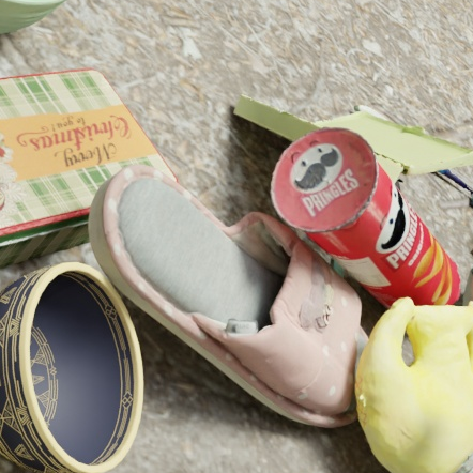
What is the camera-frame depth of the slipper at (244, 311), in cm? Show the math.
Opposite edges: (91, 207), (355, 415)
Physical size across the view ~ 21.9 cm
Apparent size = sqrt((355 - 91)**2 + (415 - 207)**2) = 336 px
Focal length ~ 980 px
Distance from the camera = focal length * physical size / apparent size = 980 * 21.9 / 336 = 63.9 cm
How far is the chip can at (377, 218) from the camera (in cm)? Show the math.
Opposite edges: (308, 133), (433, 305)
Physical size across the view ~ 15.6 cm
Apparent size = sqrt((433 - 308)**2 + (305 - 133)**2) = 213 px
Distance from the camera = focal length * physical size / apparent size = 980 * 15.6 / 213 = 71.8 cm
